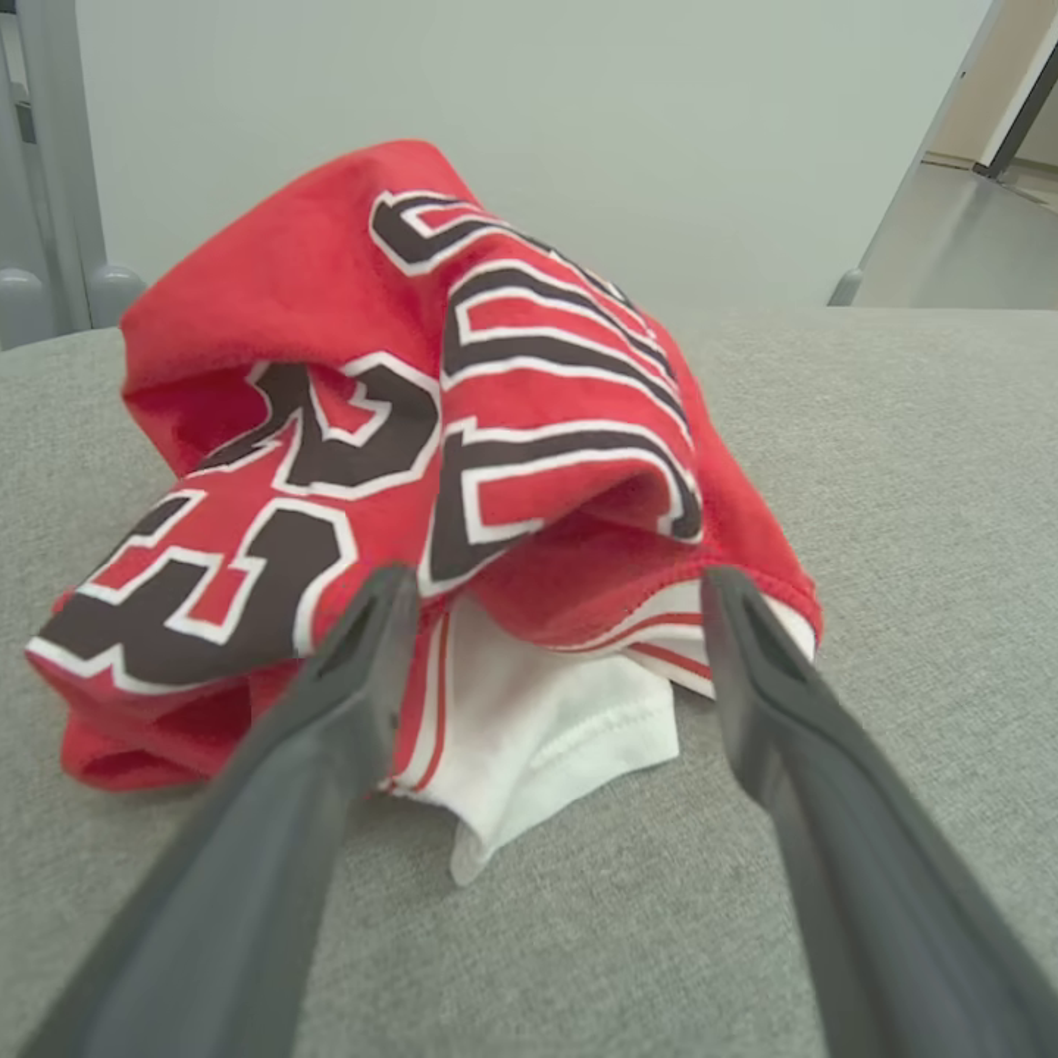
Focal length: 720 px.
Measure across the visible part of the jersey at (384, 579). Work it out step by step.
Actual size: about 15.5 cm
Edges: (190, 254), (531, 824)
Size in pixels = sqrt((531 - 190)^2 + (824 - 254)^2) = 664 px
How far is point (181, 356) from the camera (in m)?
0.161
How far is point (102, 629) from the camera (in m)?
0.129
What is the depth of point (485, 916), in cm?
15.6
